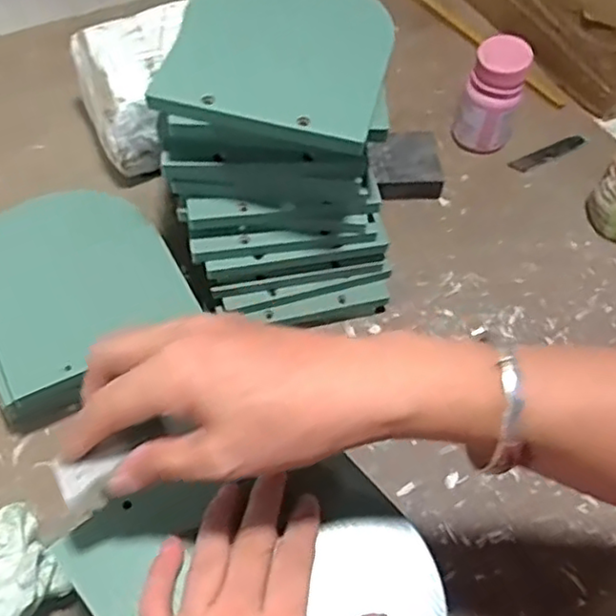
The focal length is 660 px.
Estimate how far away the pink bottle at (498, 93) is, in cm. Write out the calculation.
Edge pixels: (512, 34), (474, 153)
True span: about 12.4 cm
Span in pixels = sqrt((512 - 474)^2 + (153 - 34)^2) = 125 px
Depth = focal length * true span / span in pixels = 660 * 12.4 / 125 = 65.5 cm
